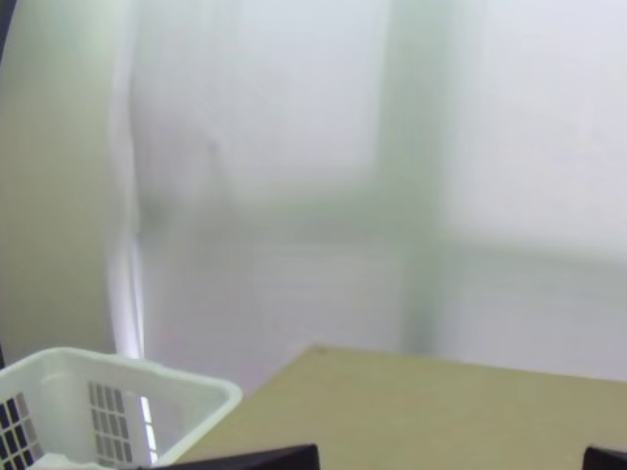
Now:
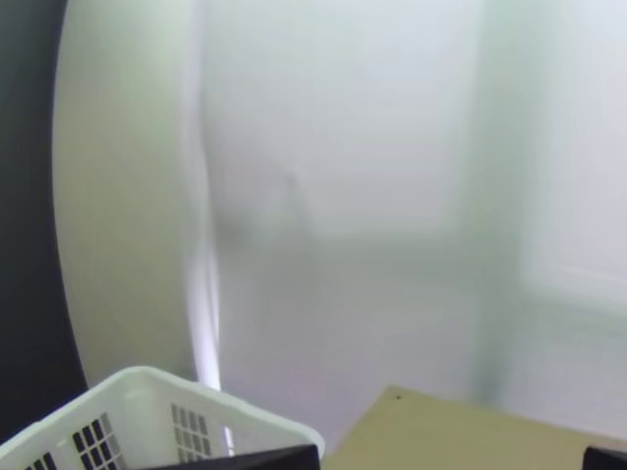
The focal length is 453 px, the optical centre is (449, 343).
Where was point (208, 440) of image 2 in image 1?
[125, 417]
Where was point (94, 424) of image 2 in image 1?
[10, 403]
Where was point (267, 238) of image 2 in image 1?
[188, 210]
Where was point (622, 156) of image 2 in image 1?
[532, 92]
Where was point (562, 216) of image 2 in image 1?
[478, 154]
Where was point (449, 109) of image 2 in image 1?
[364, 64]
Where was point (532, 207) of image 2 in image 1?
[447, 148]
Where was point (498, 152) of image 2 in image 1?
[411, 99]
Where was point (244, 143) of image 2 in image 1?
[169, 118]
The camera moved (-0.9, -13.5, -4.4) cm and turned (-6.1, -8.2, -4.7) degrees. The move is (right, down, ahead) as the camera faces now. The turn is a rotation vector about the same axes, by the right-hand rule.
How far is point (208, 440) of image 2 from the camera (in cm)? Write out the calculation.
Same point in image 1: (125, 417)
Lens distortion: too large to triangulate
Estimated depth ~ 60.7 cm
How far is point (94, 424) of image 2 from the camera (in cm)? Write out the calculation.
Same point in image 1: (10, 403)
Lens distortion: too large to triangulate
Estimated depth ~ 52.8 cm
